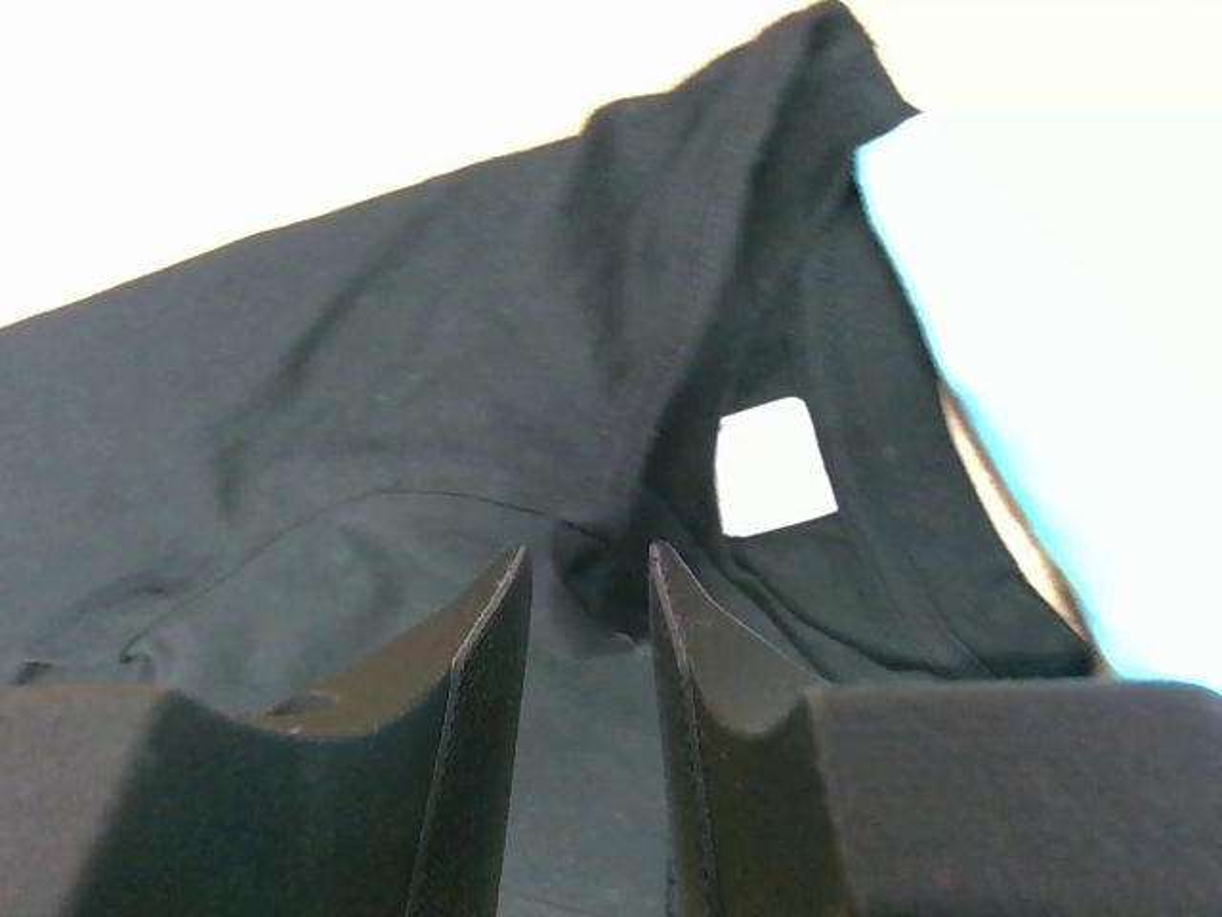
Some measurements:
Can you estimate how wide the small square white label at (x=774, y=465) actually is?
From the image, the width of the small square white label at (x=774, y=465) is estimated at 1.1 inches.

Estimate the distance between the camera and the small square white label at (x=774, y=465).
The small square white label at (x=774, y=465) has a depth from the camera of 7.6 inches.

